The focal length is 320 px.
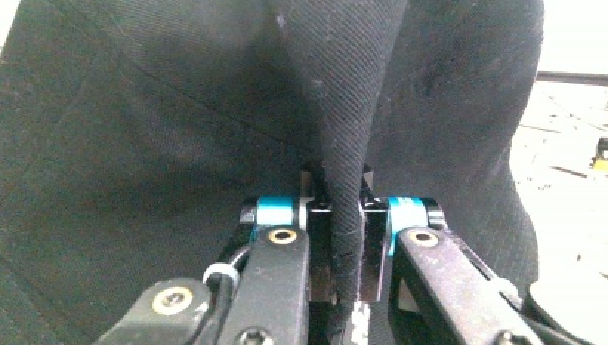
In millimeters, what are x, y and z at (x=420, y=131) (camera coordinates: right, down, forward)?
(59, -21, 162)

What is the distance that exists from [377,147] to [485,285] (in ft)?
0.338

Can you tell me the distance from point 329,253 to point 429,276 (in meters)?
0.032

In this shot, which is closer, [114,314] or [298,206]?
[298,206]

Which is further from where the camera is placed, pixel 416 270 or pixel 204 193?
pixel 204 193

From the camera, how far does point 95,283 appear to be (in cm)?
15.4

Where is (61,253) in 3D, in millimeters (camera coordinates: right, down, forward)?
(-121, 40, 158)

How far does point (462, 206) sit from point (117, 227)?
0.593 feet

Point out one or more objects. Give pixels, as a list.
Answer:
- dark cloth [172,128]

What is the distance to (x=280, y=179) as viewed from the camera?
0.153 metres

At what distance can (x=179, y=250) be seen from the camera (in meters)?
0.154

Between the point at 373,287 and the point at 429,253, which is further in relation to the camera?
the point at 373,287

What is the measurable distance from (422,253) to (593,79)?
1.401 metres

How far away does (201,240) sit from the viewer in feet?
0.507

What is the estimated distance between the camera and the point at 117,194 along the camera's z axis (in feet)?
0.520

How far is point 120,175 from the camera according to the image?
0.157 meters

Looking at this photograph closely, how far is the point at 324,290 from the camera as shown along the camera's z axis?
93 millimetres

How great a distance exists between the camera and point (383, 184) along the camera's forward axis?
165mm
